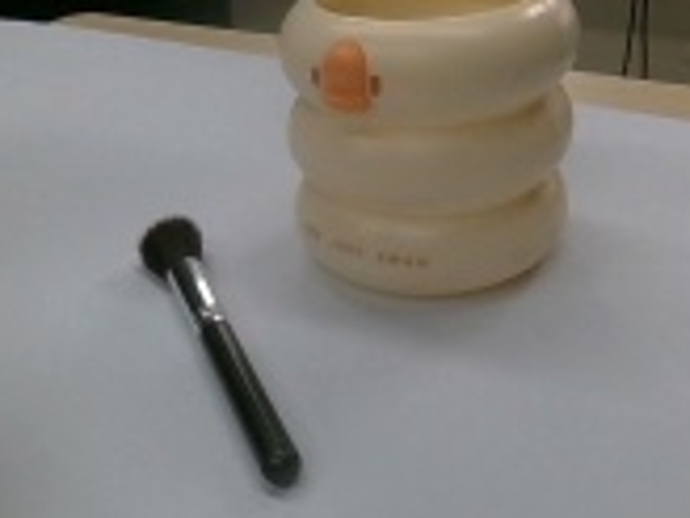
- How far from the camera would you say pixel (250,456) is, in cm?
- 26.4 centimeters.
- Relative to the camera, is pixel (511,77) nearer than pixel (666,216)?
- Yes.
- Would you say pixel (666,250) or pixel (511,14) is farther from the camera?
- Pixel (666,250).
- Guess how far pixel (48,242) is from the lens. Measure in cm.
- 38.8 centimeters.
- How far away does pixel (161,355) sit from the point where this was shot, in cm?
- 31.2 centimeters.
- How far apart, point to point, are pixel (161,355) and pixel (250,456), in cm?
- 6.4 centimeters.
- Please give distance of pixel (48,242) from pixel (666,250). Measure in cm.
- 25.2 centimeters.
- How far is pixel (666,216) away from pixel (511,77), in cm?
- 12.0 centimeters.
